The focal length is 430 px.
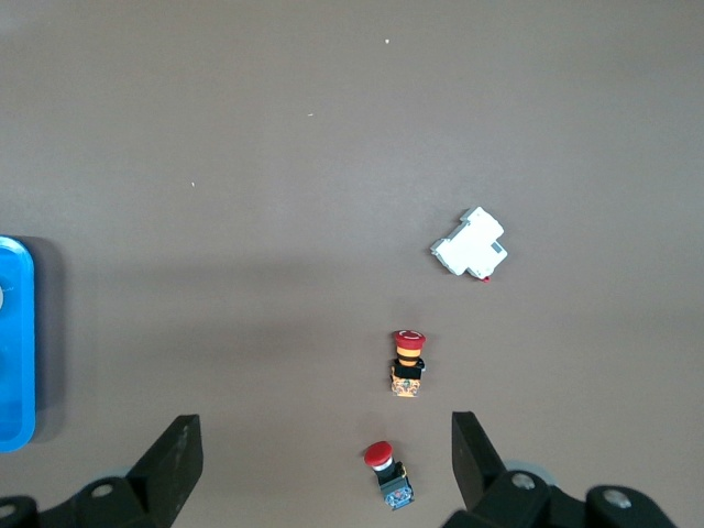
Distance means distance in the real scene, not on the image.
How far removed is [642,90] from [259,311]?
0.554 metres

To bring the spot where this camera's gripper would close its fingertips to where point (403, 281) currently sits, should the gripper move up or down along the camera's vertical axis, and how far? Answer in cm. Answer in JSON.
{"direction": "up", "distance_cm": 4.0}

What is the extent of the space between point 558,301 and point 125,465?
60.4 centimetres

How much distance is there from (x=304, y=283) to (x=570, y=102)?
0.400m

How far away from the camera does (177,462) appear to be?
0.422 ft

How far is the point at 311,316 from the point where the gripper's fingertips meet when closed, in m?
0.380

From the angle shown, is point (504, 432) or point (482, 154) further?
point (504, 432)

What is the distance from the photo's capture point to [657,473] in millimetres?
574

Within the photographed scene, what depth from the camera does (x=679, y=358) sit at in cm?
55.9

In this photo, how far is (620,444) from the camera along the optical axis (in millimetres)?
569

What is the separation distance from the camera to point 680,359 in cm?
55.9

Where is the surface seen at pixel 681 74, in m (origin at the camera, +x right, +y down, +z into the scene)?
(0.406, -0.238, 0.524)

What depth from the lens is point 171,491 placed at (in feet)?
0.407

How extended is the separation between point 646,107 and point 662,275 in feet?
0.705

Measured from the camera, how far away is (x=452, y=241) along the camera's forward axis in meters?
0.503

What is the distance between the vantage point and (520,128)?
0.526 m

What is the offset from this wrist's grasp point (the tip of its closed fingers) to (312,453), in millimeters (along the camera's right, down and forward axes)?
(-44, 188, 395)

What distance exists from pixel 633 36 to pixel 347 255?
0.443 metres

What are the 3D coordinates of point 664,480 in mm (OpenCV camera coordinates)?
(423, 292, 575)

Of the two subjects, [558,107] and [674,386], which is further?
[674,386]

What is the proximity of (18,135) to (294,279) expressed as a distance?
14.78 inches

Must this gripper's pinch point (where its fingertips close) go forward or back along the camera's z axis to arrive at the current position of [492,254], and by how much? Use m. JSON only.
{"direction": "forward", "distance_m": 0.341}

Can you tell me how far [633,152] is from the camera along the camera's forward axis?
532mm

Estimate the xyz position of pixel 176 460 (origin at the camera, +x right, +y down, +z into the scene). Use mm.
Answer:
(-54, 59, 128)
